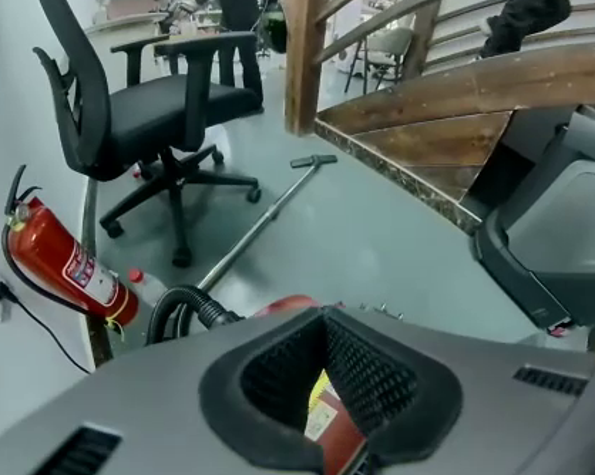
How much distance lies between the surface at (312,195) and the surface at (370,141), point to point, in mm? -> ~476 millimeters
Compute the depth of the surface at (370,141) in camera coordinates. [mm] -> ~1069 millimeters
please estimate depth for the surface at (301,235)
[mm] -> ~849 millimeters
